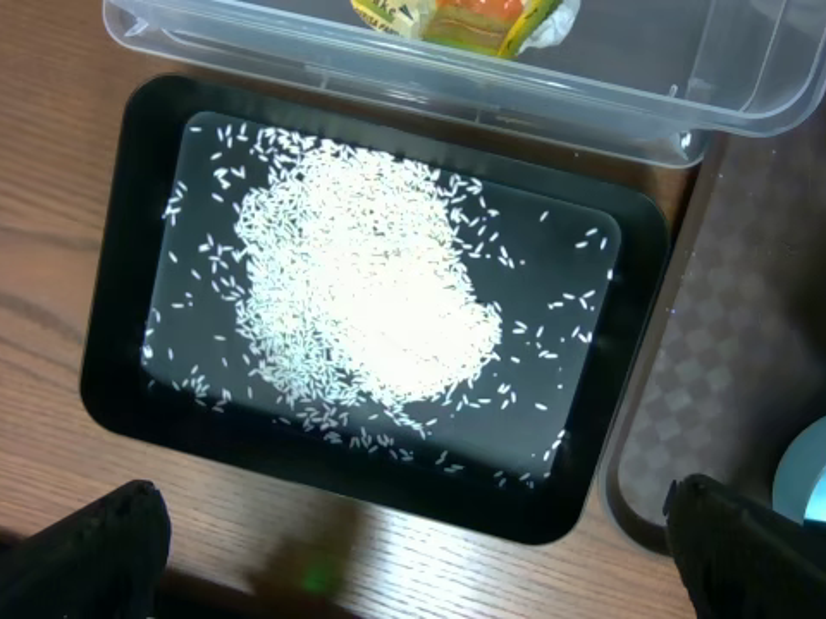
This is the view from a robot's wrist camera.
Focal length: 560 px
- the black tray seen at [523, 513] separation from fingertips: 0.24 m
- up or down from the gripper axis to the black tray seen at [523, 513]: down
